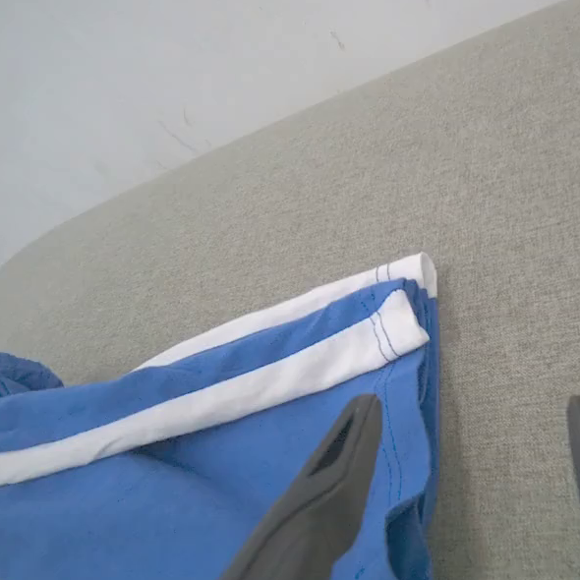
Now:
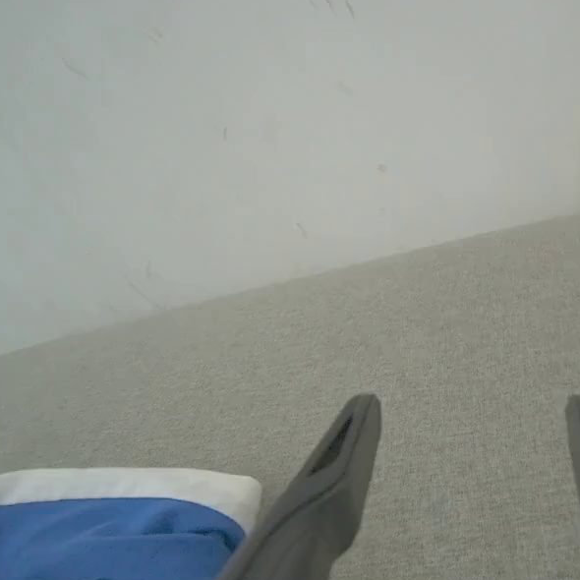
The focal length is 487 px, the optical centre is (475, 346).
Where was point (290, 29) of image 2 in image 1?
out of view
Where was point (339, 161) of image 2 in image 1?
out of view
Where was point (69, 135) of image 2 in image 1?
out of view
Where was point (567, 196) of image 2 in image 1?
out of view
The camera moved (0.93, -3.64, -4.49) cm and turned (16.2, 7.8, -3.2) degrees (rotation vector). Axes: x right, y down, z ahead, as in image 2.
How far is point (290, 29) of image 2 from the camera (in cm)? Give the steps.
In image 1: out of view, so can't triangulate
Depth ≈ 46.4 cm
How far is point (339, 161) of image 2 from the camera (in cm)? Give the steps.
In image 1: out of view, so can't triangulate
Depth ≈ 55.2 cm
